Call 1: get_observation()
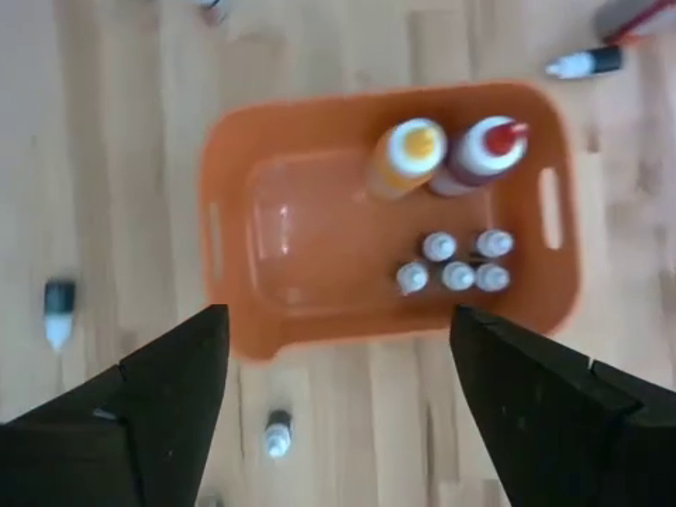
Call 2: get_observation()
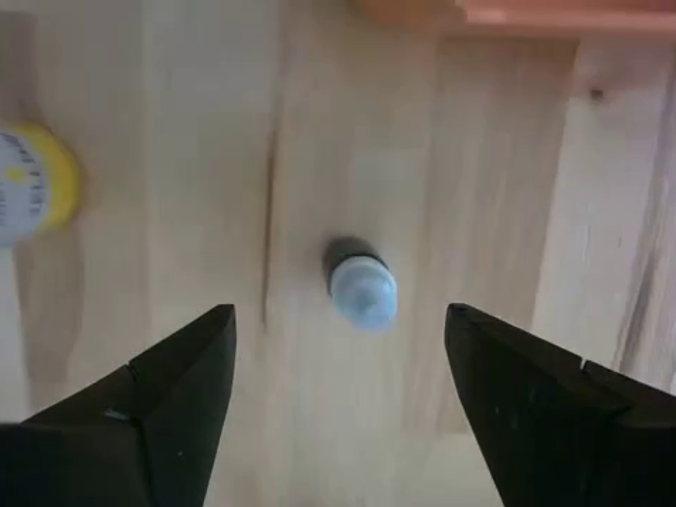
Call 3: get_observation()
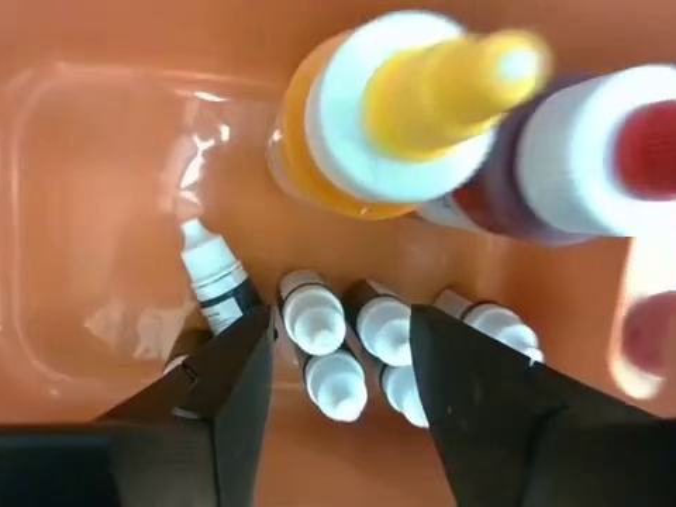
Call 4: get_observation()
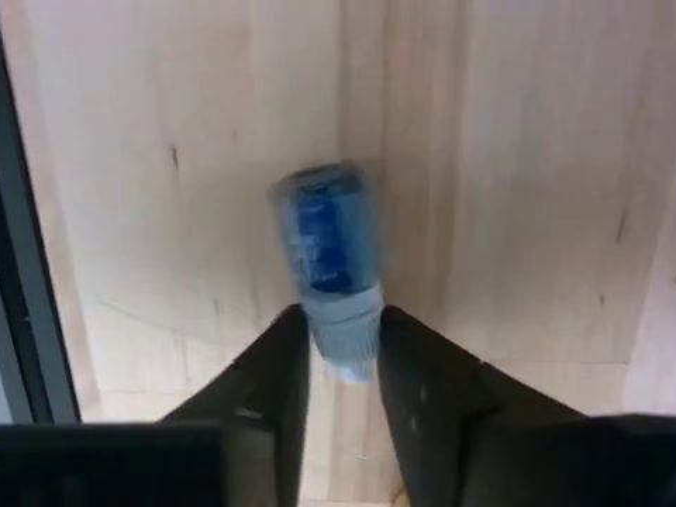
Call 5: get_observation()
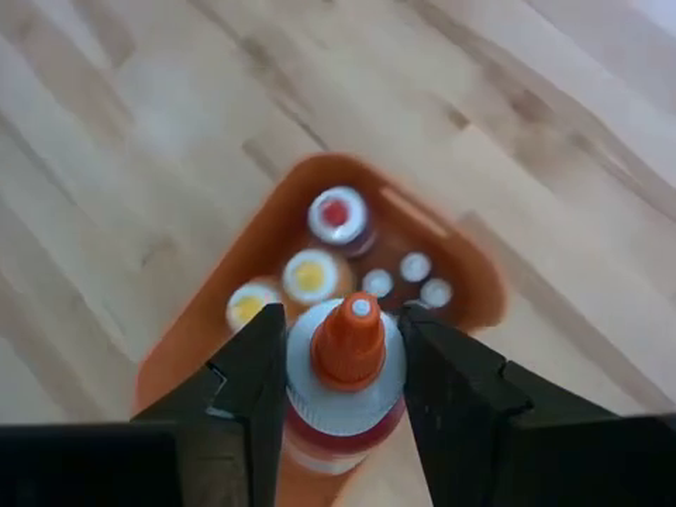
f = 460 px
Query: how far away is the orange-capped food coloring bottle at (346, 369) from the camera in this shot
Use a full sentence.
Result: The orange-capped food coloring bottle at (346, 369) appears at a camera distance of 9.1 cm.
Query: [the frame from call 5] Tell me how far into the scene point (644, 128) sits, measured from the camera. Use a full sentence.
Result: Seen from the camera, point (644, 128) lies at a depth of 31.8 cm.
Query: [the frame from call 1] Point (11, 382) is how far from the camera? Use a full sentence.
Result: Point (11, 382) lies at roughly 31.5 cm from the camera.
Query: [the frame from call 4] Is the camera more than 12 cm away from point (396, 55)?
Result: no
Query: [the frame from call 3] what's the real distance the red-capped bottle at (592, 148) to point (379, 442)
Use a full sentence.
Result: A straight line from the red-capped bottle at (592, 148) to point (379, 442) would be 12.1 cm long.
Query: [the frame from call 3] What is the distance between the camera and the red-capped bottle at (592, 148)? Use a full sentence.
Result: Relative to the camera, the red-capped bottle at (592, 148) sits at a depth of 7.2 cm.
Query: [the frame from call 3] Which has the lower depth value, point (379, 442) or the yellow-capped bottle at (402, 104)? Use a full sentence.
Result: When point (379, 442) and the yellow-capped bottle at (402, 104) are compared by distance to the camera, the closer is the yellow-capped bottle at (402, 104).
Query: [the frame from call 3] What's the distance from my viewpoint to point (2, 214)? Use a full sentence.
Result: Point (2, 214) appears at a camera distance of 14.1 cm.
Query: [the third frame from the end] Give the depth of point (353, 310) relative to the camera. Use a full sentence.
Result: Seen from the camera, point (353, 310) lies at a depth of 15.3 cm.
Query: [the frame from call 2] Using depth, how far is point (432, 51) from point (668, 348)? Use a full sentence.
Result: The real-world distance between point (432, 51) and point (668, 348) is approximately 13.8 cm.
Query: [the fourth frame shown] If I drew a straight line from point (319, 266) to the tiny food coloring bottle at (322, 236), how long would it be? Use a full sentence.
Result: The vector from point (319, 266) to the tiny food coloring bottle at (322, 236) has a length of 0.6 cm.
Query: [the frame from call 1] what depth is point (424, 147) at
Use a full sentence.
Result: Along the camera's viewing axis, point (424, 147) is 22.7 cm out.
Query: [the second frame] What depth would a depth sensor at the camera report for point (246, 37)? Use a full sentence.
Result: Looking through the camera, point (246, 37) is about 13.6 cm away.
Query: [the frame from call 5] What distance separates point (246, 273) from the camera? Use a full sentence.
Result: The camera is separated from point (246, 273) by 29.8 cm.
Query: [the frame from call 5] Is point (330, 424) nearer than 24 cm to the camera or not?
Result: yes
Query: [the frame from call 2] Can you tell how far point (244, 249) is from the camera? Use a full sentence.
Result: Relative to the camera, point (244, 249) sits at a depth of 15.1 cm.
